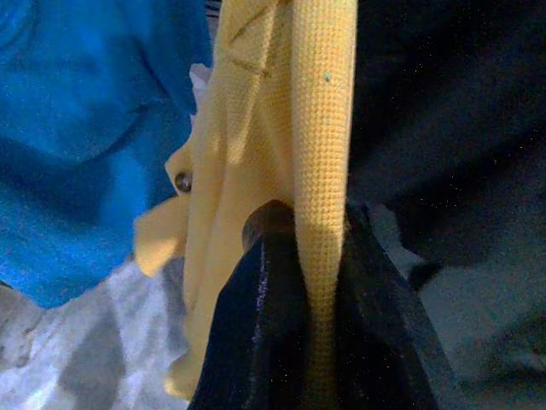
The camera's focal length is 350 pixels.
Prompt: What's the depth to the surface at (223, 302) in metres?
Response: Approx. 0.061m.

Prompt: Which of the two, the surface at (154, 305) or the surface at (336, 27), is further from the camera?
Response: The surface at (154, 305).

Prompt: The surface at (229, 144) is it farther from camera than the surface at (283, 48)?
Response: Yes.

